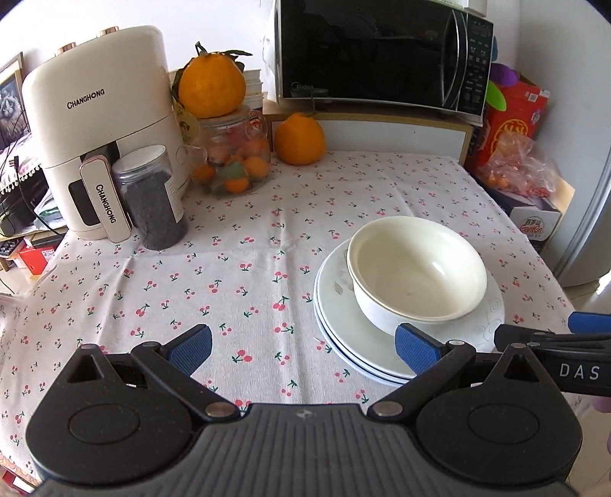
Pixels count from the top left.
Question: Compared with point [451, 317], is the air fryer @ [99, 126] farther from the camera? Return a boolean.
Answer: true

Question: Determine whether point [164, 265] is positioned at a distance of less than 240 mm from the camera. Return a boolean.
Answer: false

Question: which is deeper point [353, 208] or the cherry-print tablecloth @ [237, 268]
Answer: point [353, 208]

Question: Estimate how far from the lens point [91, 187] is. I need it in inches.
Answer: 10.2 in

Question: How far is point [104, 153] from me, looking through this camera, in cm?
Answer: 27.2 cm

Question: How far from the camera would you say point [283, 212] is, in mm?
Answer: 398 mm

